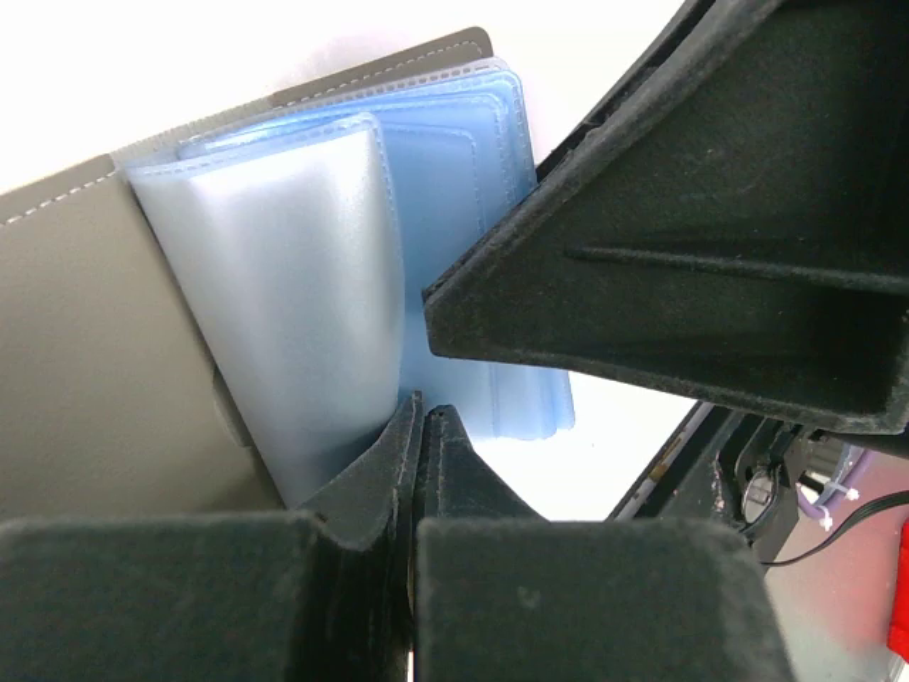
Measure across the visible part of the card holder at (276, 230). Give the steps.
Physical span ≈ 4.3 cm
Edge pixels: (204, 338), (402, 292)
Apparent span = √((402 - 204)² + (338 - 292)²) = 203 px
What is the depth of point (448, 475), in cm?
9.4
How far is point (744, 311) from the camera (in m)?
0.090
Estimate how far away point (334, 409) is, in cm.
12.3
